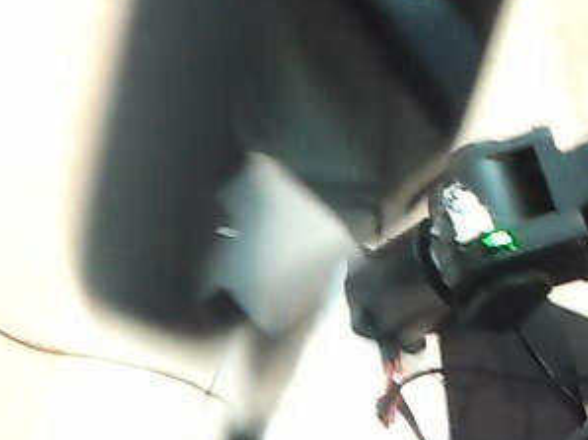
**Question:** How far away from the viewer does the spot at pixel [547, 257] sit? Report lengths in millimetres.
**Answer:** 433 mm

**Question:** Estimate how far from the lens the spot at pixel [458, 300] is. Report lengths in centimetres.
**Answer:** 47 cm

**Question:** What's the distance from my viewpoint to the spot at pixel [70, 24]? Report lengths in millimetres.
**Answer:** 474 mm

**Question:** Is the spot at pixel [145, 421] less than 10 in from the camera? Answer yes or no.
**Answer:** no

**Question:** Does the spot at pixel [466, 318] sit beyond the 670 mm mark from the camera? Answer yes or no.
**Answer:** no

